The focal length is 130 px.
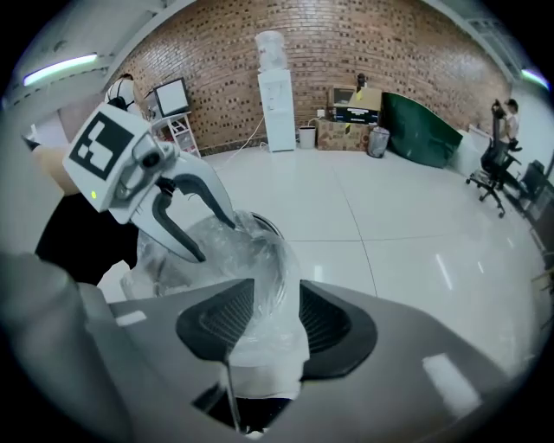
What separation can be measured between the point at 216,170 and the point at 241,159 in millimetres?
317

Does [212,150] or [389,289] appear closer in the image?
[389,289]

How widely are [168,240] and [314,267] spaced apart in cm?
45.2

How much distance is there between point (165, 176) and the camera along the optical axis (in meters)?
0.113

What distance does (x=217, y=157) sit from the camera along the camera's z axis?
5.405ft

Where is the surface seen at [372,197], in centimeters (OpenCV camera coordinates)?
(57.0, -11.7, 67.4)

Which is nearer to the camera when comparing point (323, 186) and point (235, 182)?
point (323, 186)

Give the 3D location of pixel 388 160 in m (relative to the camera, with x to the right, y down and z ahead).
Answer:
(1.136, -0.582, 1.033)

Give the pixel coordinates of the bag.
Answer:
[273,324]

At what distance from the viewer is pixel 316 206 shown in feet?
2.247

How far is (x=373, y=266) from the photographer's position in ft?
1.341

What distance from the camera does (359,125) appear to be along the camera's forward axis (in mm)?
1046

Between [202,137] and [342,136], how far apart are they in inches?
78.17

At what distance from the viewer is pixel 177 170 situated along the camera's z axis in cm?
11.8

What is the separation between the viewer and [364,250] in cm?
46.3

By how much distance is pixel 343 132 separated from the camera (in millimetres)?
1144

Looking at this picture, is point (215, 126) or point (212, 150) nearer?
point (215, 126)

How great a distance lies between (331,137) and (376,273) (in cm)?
135.5
